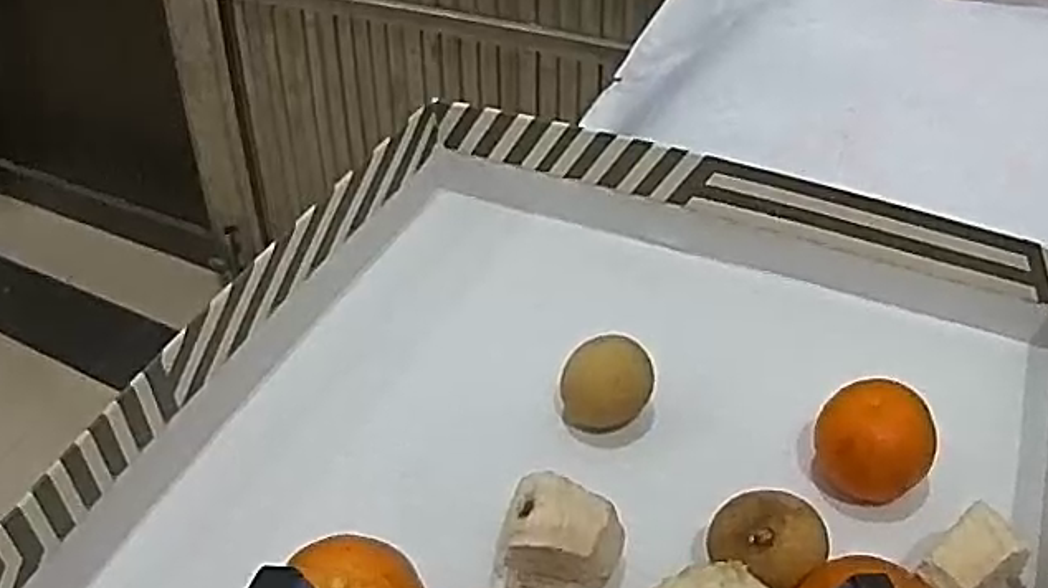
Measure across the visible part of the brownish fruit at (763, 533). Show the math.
True span ≈ 2.5 cm
Opposite edges: (722, 507), (816, 566)
Span in the image = √((816 − 722)² + (566 − 507)²) = 111 px
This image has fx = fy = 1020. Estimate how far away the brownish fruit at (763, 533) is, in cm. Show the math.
Distance from the camera = focal length × true span / span in the image = 1020 × 2.5 / 111 = 23.0 cm
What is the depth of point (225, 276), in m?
1.57
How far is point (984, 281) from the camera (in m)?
0.30
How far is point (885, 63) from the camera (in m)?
0.45
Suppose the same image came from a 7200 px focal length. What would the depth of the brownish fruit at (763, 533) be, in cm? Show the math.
Distance from the camera = focal length × true span / span in the image = 7200 × 2.5 / 111 = 162.2 cm
